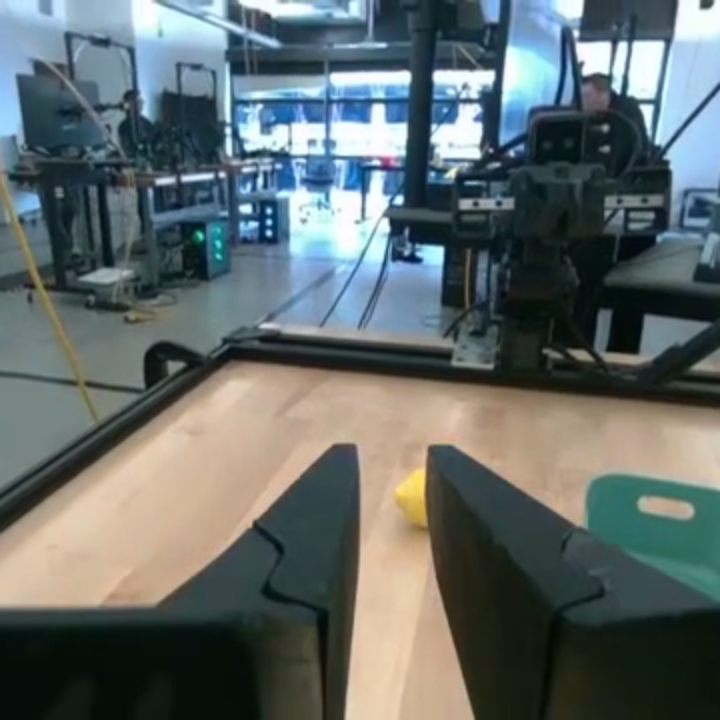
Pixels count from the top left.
Question: What vertical jog, in the gripper frame, puts the fingertips in line with the teal tupperware @ (x=687, y=539)?
Answer: Down 192 mm

Question: Is it a move to the right to line the TCP up with the teal tupperware @ (x=687, y=539)? Yes or no?
Answer: Yes

Question: Along the gripper's pointing direction, how far is the fingertip plane from the teal tupperware @ (x=687, y=539)?
Answer: Around 258 mm

